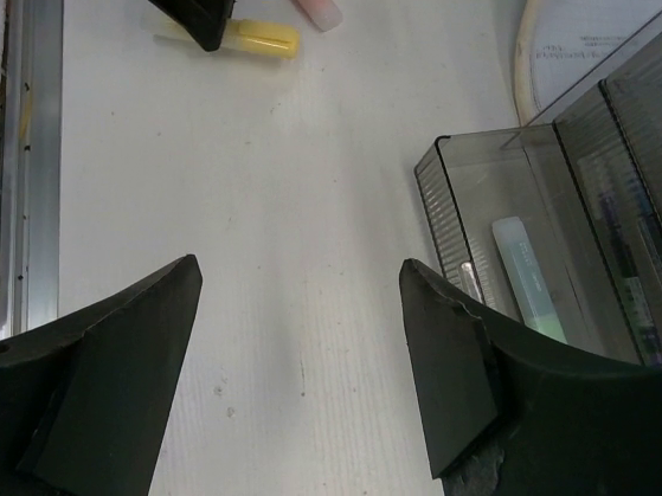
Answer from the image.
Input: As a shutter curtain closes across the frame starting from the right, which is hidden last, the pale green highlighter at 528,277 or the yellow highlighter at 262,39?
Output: The yellow highlighter.
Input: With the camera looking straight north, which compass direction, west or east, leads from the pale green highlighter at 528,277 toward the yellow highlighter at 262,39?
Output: West.
